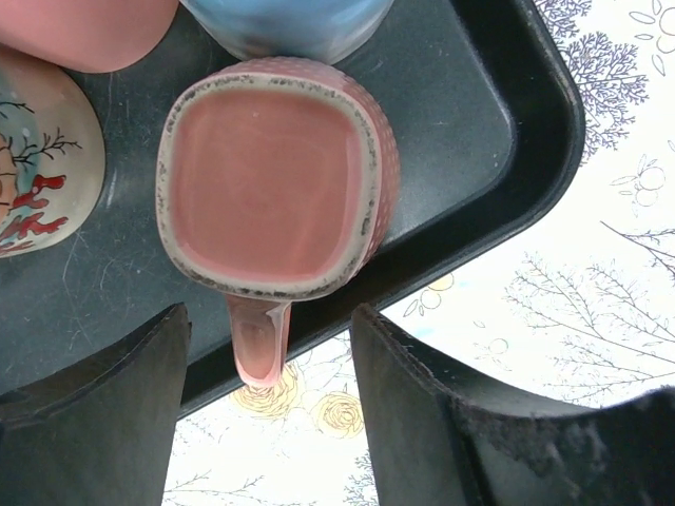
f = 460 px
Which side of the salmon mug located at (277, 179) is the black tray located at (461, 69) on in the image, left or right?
right

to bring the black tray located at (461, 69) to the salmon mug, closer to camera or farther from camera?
closer

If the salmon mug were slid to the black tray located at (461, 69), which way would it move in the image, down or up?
up

